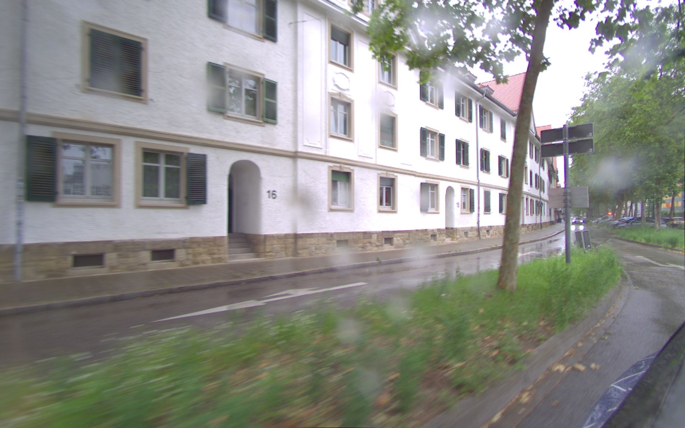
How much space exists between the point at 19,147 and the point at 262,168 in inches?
252

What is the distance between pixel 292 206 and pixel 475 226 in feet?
51.4

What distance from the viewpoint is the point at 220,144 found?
11.5m

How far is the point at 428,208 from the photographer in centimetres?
1958

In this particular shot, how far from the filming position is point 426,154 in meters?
19.7

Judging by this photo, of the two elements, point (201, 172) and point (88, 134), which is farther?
point (201, 172)

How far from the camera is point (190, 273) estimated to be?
9.62 m

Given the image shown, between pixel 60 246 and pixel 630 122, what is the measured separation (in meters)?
33.9

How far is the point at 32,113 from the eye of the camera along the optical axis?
28.0ft

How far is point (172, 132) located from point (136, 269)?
394 cm

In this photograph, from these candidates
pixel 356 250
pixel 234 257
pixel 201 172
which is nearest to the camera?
pixel 201 172

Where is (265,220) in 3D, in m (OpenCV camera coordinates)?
(-2.59, 0.39, 12.68)

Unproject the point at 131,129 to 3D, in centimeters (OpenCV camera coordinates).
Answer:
(-574, -216, 986)

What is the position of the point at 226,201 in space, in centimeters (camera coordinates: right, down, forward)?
(-447, -33, 1415)

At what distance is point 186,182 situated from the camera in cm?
1080

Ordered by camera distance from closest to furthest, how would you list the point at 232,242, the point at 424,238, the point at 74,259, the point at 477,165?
1. the point at 74,259
2. the point at 232,242
3. the point at 424,238
4. the point at 477,165

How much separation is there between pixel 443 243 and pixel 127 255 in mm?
15650

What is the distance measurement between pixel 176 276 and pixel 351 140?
28.6 feet

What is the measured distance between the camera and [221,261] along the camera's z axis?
11504 mm

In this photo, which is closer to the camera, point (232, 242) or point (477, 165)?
point (232, 242)

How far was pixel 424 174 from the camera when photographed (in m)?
19.5

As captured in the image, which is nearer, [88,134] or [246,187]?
[88,134]

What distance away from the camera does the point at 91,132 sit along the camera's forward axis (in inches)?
368
